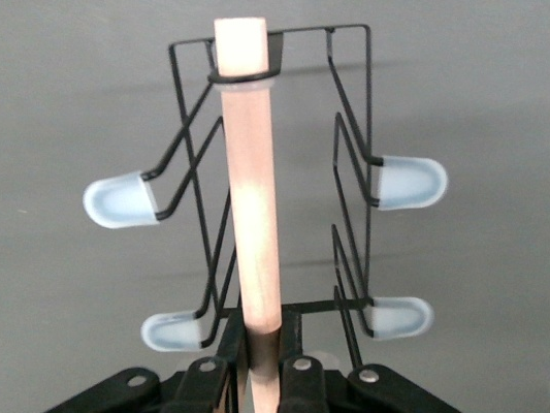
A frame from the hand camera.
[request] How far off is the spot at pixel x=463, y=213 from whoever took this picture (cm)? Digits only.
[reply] 49.7
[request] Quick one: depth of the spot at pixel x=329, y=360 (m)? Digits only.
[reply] 0.567
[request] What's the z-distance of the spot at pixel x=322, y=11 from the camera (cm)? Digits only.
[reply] 41.3
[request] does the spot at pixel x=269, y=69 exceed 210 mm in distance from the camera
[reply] no
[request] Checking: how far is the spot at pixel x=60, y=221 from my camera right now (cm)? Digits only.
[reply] 50.6
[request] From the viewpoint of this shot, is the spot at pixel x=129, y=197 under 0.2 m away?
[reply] yes
